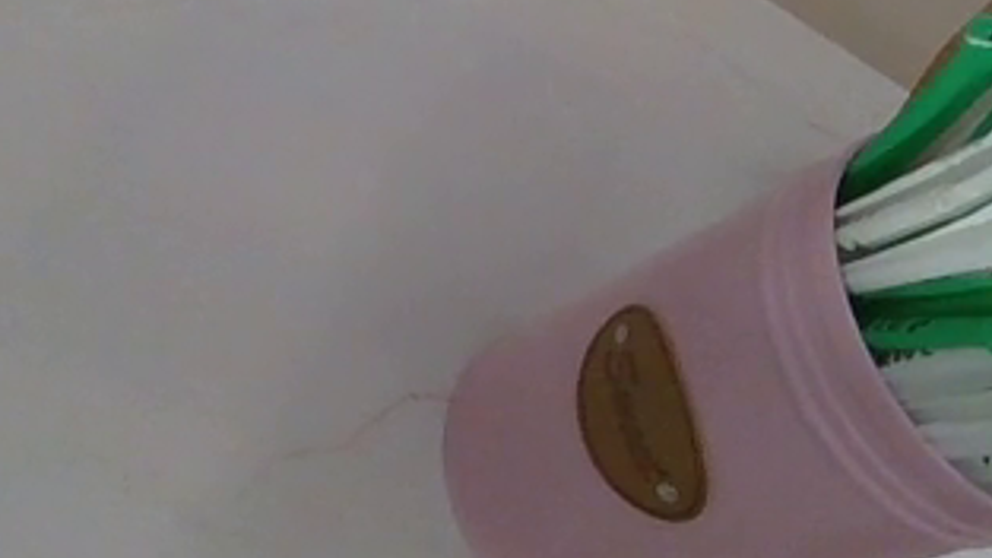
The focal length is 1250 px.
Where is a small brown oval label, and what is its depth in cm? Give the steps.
Location: (638, 432)
Edge pixels: (606, 323), (665, 517)
Apparent span = √((665 − 606)² + (517 − 323)²) = 203 px
Actual span ≈ 5.4 cm
Distance = focal length × actual span ÷ apparent span = 1250 × 5.4 ÷ 203 = 33.3 cm
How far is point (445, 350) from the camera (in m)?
0.416
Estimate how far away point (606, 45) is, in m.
0.534
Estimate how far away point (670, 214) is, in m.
0.507
